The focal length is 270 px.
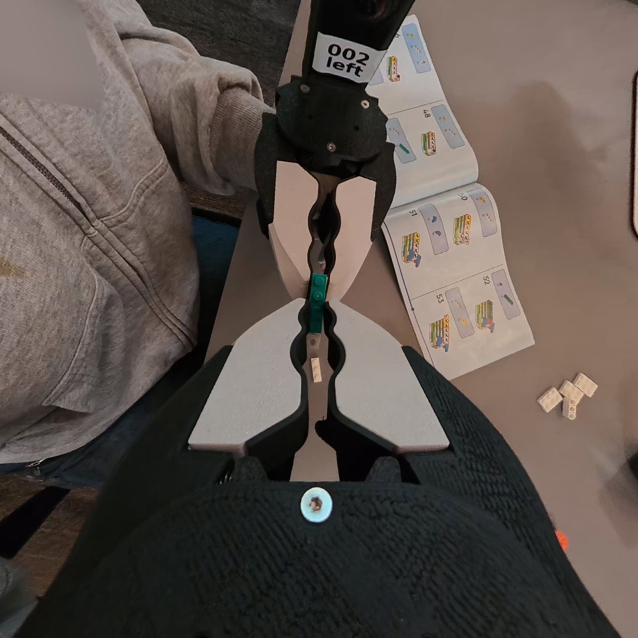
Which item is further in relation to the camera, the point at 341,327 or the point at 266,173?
the point at 266,173

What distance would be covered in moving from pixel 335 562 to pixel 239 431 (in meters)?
0.035

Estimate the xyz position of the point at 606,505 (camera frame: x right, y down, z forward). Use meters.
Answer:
(0.321, 0.208, 0.299)

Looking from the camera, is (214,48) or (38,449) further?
(214,48)

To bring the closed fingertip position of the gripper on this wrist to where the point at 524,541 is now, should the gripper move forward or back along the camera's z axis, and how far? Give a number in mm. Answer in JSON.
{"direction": "back", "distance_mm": 96}

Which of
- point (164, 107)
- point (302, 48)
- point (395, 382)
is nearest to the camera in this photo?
point (395, 382)

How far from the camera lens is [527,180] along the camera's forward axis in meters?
0.306

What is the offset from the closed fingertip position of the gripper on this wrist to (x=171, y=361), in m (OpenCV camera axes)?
(-0.183, 0.060, 0.189)

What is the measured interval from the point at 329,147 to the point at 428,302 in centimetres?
18.7

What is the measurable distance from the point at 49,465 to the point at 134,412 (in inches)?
4.45

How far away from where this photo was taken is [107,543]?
48mm

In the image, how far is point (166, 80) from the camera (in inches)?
8.72

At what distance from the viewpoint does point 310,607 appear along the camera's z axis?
1.52 inches

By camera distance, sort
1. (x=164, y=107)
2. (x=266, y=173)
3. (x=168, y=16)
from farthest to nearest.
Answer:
(x=168, y=16) > (x=164, y=107) > (x=266, y=173)

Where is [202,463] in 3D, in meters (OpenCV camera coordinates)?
(-0.026, 0.033, 0.060)

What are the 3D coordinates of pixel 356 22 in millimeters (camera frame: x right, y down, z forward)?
(18, -145, 131)

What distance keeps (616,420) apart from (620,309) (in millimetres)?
127

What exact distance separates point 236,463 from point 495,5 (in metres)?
0.518

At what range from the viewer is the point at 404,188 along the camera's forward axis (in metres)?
0.283

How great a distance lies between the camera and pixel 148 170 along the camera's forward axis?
222 millimetres

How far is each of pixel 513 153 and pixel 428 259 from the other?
0.166 meters

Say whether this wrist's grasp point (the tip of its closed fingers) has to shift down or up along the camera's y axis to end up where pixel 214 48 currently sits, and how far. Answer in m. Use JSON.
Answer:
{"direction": "up", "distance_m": 0.997}

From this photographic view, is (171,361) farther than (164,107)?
Yes

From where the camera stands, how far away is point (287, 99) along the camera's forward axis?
166 millimetres

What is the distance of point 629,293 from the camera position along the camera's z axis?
0.313 meters

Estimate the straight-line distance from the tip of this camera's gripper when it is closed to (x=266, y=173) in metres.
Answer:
0.087

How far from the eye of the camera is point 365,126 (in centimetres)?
17.4
